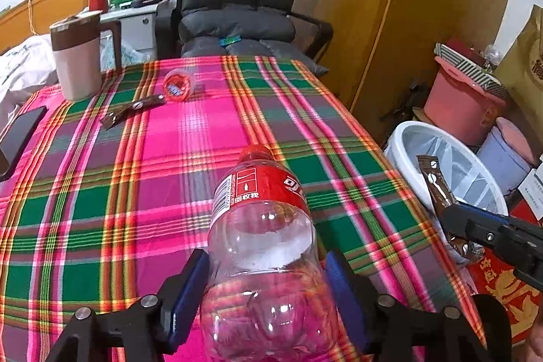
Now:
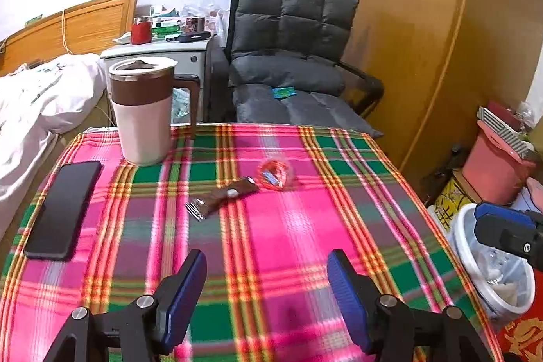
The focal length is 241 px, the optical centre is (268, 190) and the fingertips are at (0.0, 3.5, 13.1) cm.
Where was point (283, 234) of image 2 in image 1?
[175, 132]
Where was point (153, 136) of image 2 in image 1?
[83, 74]
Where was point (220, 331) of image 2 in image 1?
[97, 210]
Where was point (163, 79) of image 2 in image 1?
[90, 24]
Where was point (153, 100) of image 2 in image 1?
[82, 42]
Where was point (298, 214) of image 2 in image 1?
[196, 116]
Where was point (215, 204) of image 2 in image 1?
[122, 116]
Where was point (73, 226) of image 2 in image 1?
[16, 152]
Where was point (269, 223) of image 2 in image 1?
[165, 125]
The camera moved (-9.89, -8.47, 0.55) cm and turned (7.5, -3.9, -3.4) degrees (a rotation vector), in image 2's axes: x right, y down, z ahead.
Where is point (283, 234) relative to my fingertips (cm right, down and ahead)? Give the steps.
Same point in image 1: (175, 132)
Lens distortion: too large to triangulate
Estimated depth: about 25.4 cm
Right of the camera = (x - centre x) * depth / focal length = (283 - 268) * 25.4 / 241 = 1.6 cm
Down from the camera = (y - centre y) * depth / focal length = (234 - 190) * 25.4 / 241 = 4.6 cm
Offset = (right, down, depth) - fingertips = (1.6, 4.6, 25.4) - (0.0, 3.5, 13.1) = (1.6, 1.1, 12.3) cm
Is that point where the fingertips would close? no
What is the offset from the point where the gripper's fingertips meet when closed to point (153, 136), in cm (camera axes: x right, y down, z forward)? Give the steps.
Same point in image 1: (83, 74)
Lens distortion: too large to triangulate
Estimated depth: about 27.7 cm
Right of the camera: about -14.8 cm
Down from the camera: about -6.9 cm
Offset = (right, down, depth) - fingertips = (-14.8, -6.9, 27.7) - (0.0, 3.5, 13.1) = (-14.8, -10.4, 14.6) cm
Is that point where the fingertips would close? no
